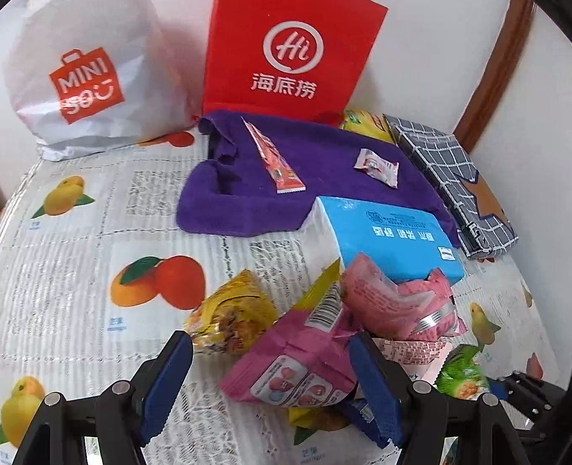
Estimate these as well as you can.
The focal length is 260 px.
**Question:** Give the depth of the purple towel at 258,201 relative to the camera. Answer in a sentence.
**Answer:** The distance between the camera and the purple towel at 258,201 comes out to 23.0cm.

**Question:** Give the depth of the fruit-print tablecloth at 65,277 relative to the camera. Answer in a sentence.
**Answer:** The distance between the camera and the fruit-print tablecloth at 65,277 comes out to 16.5cm.

**Question:** Give the depth of point 199,316 relative to the camera. Answer in a sentence.
**Answer:** The distance between the camera and point 199,316 comes out to 14.1cm.

**Question:** Give the depth of point 231,393 relative to the camera. Answer in a sentence.
**Answer:** The distance between the camera and point 231,393 comes out to 11.3cm.

**Question:** Give the depth of point 353,346 relative to the camera. Answer in a sentence.
**Answer:** The distance between the camera and point 353,346 comes out to 10.3cm.

**Question:** Give the depth of the blue tissue pack at 386,236 relative to the camera. Answer in a sentence.
**Answer:** The distance between the camera and the blue tissue pack at 386,236 comes out to 20.9cm.

**Question:** How long would a straight line from the red bag at 293,50 to the magenta packet at 297,366 be? Answer in a sentence.
**Answer:** A string stretched from the red bag at 293,50 to the magenta packet at 297,366 would measure 37.5cm.

